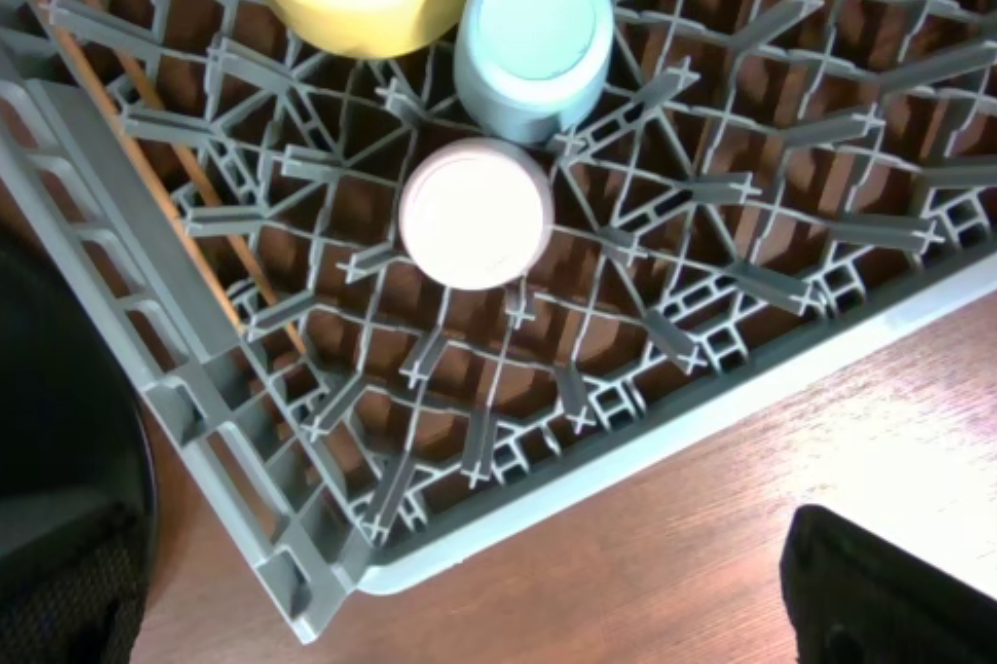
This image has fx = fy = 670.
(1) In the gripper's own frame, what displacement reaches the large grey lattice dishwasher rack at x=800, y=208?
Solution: right: 17.8 cm, then down: 3.5 cm, then forward: 27.0 cm
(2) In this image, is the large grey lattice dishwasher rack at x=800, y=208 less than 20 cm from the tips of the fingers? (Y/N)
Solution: N
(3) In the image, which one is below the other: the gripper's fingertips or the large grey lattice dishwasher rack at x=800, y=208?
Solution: the gripper's fingertips
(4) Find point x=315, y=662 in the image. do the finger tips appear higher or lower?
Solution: higher
